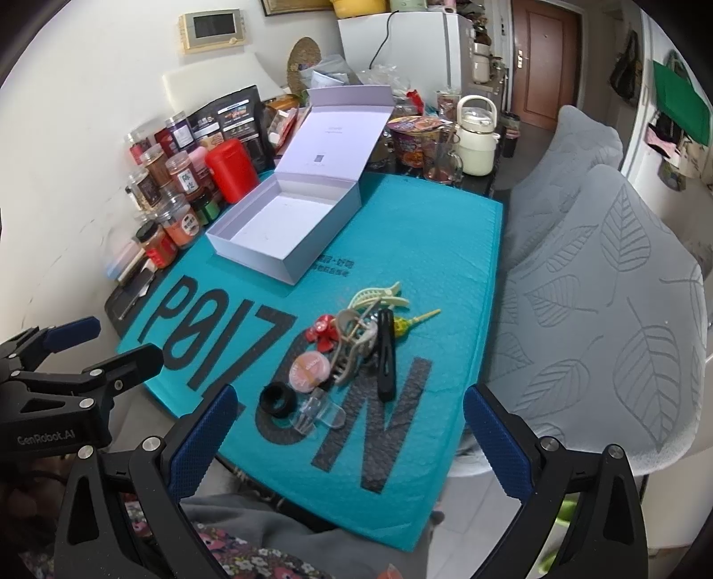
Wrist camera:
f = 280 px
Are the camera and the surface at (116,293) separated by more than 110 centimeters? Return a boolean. false
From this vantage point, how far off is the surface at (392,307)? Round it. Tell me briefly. Around 35 centimeters.
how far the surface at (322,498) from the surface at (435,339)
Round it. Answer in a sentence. I get 24 centimeters.
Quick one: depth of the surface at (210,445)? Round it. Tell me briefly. 8 centimeters, roughly.
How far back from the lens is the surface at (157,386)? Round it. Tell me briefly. 35 centimeters or so.
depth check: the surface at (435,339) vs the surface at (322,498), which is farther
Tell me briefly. Looks like the surface at (435,339).
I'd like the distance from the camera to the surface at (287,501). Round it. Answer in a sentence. The depth is 25 centimeters.
